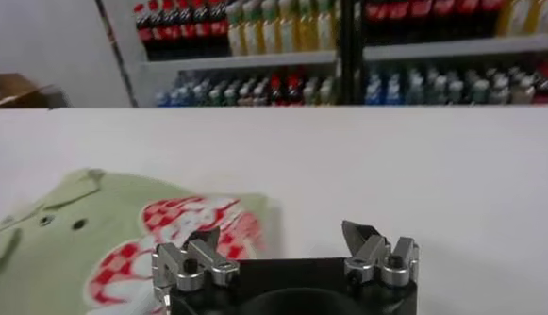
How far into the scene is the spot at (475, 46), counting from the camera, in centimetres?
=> It's roughly 105.1 cm from the lens.
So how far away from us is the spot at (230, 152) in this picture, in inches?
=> Maybe 18.6 in.
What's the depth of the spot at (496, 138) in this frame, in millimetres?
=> 412 mm, roughly.
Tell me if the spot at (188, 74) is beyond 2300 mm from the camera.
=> Nope
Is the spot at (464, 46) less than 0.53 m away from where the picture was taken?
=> Nope
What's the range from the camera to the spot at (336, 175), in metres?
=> Close to 0.390 m.
